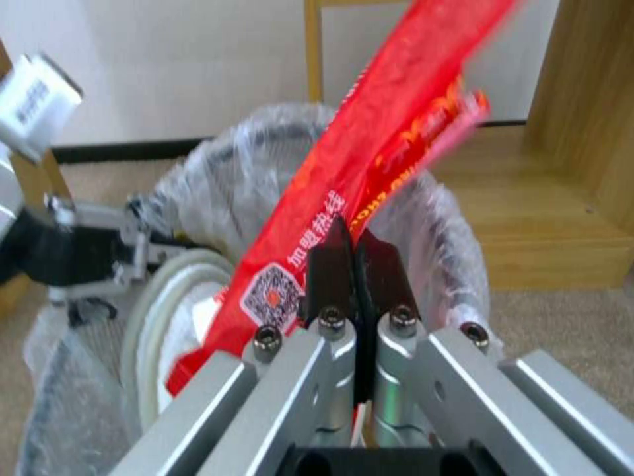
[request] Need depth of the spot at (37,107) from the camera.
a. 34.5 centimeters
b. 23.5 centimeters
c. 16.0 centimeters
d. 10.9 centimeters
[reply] c
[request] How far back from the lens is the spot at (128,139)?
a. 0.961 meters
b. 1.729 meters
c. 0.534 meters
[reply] a
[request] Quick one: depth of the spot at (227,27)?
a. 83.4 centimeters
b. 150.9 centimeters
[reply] a
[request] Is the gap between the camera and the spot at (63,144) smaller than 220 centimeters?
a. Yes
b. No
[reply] a
